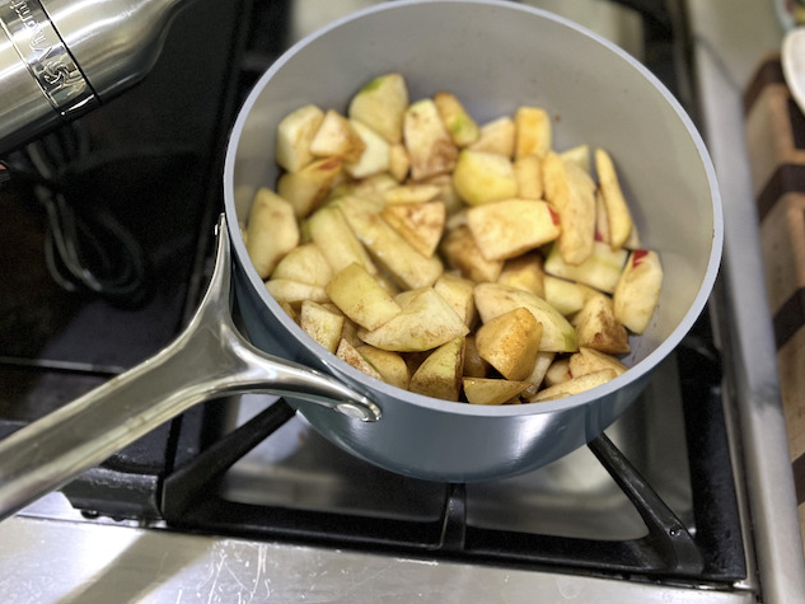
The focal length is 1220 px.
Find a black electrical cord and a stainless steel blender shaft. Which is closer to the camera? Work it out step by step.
Black electrical cord: pixel (79, 220), depth ≈ 66.4 cm
Stainless steel blender shaft: pixel (134, 4), depth ≈ 56.1 cm
Compare the depths: 56.1 < 66.4
Closer: stainless steel blender shaft
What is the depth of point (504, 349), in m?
0.566
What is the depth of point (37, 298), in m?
0.663
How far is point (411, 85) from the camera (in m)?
0.694
